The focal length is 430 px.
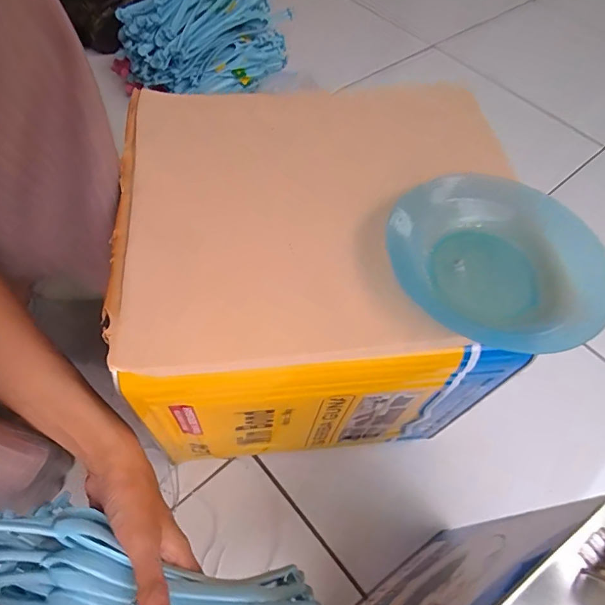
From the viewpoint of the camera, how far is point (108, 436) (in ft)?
0.944

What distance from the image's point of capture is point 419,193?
273 millimetres

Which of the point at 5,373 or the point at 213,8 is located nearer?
the point at 5,373

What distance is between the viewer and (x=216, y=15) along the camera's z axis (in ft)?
2.083

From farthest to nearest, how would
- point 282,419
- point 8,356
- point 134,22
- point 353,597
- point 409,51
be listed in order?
point 409,51 > point 134,22 > point 353,597 > point 282,419 > point 8,356

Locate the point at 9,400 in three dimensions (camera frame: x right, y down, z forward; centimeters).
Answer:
(-18.9, 6.3, 27.7)

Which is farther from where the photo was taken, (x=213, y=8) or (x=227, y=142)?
(x=213, y=8)

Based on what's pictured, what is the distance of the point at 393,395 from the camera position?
0.310 m

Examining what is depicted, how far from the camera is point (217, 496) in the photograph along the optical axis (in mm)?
418

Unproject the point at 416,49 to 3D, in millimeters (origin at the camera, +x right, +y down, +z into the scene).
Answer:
(236, -526, 888)

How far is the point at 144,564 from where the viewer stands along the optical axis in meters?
0.252

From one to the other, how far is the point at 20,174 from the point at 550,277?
0.334 m

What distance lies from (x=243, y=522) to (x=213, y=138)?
349 mm

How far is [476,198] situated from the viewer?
28.7cm

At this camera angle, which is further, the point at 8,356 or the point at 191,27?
the point at 191,27

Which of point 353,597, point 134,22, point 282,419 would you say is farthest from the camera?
point 134,22

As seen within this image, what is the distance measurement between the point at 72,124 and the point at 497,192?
0.271m

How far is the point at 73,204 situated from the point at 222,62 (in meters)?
0.474

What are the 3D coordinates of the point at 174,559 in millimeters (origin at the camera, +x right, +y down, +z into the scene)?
(-84, 169, 285)

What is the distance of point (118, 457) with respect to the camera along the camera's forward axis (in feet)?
0.944

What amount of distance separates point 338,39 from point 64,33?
970mm

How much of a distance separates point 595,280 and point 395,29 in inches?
32.87

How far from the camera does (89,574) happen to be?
0.257 metres
